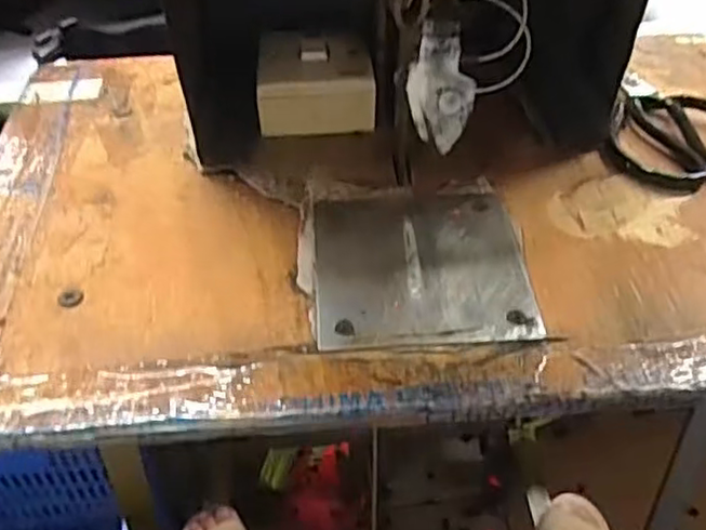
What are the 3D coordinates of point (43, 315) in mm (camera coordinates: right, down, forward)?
(-179, 29, 419)

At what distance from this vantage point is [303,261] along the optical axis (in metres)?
0.448

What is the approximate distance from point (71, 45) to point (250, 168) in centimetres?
27.0

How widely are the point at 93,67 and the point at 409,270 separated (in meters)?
0.376

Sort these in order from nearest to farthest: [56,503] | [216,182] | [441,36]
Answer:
[441,36] < [216,182] < [56,503]

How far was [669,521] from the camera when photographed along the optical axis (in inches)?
43.60

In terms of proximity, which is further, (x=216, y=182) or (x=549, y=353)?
(x=216, y=182)

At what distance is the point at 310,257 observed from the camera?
1.474 ft

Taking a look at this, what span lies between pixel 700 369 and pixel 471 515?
2.696 ft

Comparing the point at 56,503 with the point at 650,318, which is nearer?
the point at 650,318

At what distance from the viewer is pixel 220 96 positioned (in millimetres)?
558

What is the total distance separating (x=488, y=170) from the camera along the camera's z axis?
51.5 cm

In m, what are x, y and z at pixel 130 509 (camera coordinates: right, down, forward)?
(-0.161, 0.177, 0.521)

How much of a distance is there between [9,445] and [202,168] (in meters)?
0.236

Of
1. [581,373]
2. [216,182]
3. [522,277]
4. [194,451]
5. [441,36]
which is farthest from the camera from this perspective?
[194,451]

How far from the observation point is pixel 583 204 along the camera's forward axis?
0.489 meters

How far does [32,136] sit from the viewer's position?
560 millimetres

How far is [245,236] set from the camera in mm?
467

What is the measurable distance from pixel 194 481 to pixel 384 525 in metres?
0.367

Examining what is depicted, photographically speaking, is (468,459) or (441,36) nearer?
(441,36)

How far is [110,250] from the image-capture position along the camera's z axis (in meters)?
0.462

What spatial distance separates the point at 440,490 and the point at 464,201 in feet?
2.568

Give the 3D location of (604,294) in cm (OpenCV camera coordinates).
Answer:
(14.7, 1.7, 42.5)
